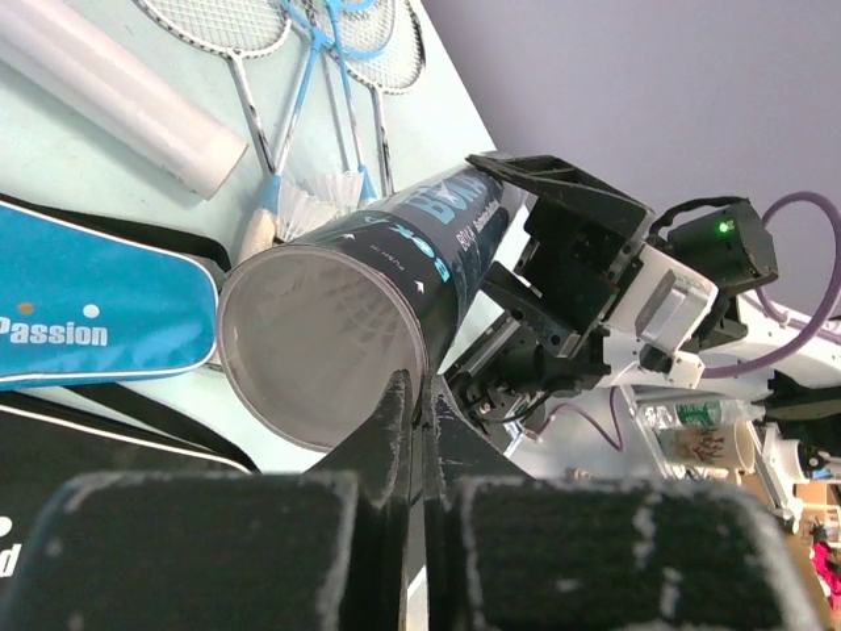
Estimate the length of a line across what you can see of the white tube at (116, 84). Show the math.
True size ≈ 6.0 cm
Edges: (92, 119), (135, 58)
Size in the image = √((135 - 92)² + (119 - 58)²) = 75 px
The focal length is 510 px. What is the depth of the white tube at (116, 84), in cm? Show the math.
Distance from the camera = focal length × true size / size in the image = 510 × 6.0 / 75 = 40.8 cm
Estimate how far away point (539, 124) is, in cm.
84.5
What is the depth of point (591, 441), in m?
0.838
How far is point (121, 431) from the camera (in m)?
0.382
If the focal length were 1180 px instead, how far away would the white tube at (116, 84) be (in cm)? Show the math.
Distance from the camera = focal length × true size / size in the image = 1180 × 6.0 / 75 = 94.4 cm
